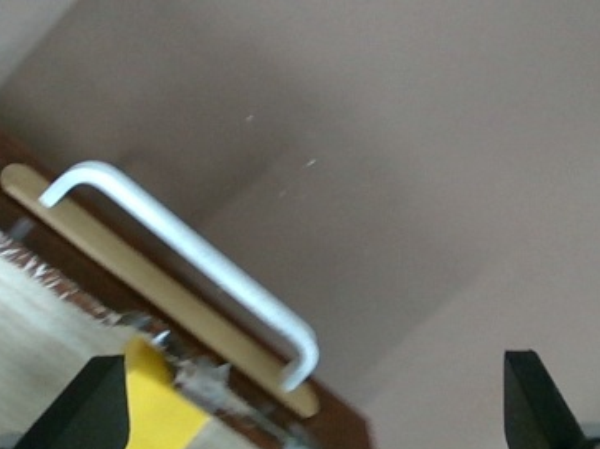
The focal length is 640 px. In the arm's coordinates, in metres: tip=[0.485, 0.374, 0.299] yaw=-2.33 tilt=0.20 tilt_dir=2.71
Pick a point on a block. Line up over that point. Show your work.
Block: at (162, 416)
Going straight down, the gripper lands at: (311, 88)
Gap right in the image: about -0.078 m
Gap up in the image: about -0.121 m
Image right, in the arm's axes = (cos(yaw), sin(yaw)) = (cos(-2.33), sin(-2.33)) = (-0.688, -0.725)
Image up, in the arm's axes = (-sin(yaw), cos(yaw)) = (0.725, -0.688)
Move = gap right * image right + gap up * image up = -0.078 * (-0.688, -0.725) + (-0.121) * (0.725, -0.688) = (-0.034, 0.140) m
New position = tip + move = (0.485, 0.374) + (-0.034, 0.140) = (0.451, 0.514) m
Distance to move = sqrt((-0.034)^2 + 0.140^2) = 0.144 m
Already lined up (within 0.02 m)? 0.144 >= 0.02, so no
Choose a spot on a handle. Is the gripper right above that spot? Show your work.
Handle: at (205, 255)
Going straight down, the gripper lands at: (311, 88)
Gap right in the image: about -0.055 m
Gap up in the image: about -0.048 m
Image right, in the arm's axes = (cos(yaw), sin(yaw)) = (cos(-2.33), sin(-2.33)) = (-0.688, -0.725)
Image up, in the arm's axes = (-sin(yaw), cos(yaw)) = (0.725, -0.688)
Move = gap right * image right + gap up * image up = -0.055 * (-0.688, -0.725) + (-0.048) * (0.725, -0.688) = (0.003, 0.073) m
New position = tip + move = (0.485, 0.374) + (0.003, 0.073) = (0.488, 0.447) m
Distance to move = sqrt(0.003^2 + 0.073^2) = 0.073 m
Lined up (within 0.02 m)? 0.073 >= 0.02, so no
